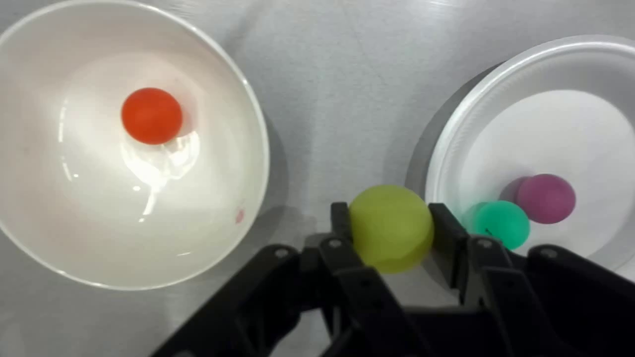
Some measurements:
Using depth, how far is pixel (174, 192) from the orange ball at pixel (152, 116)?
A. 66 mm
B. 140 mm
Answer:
A
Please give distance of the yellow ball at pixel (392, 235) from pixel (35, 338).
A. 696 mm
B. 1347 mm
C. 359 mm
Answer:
C
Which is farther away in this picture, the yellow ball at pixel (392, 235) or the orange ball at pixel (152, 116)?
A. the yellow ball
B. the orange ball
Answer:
B
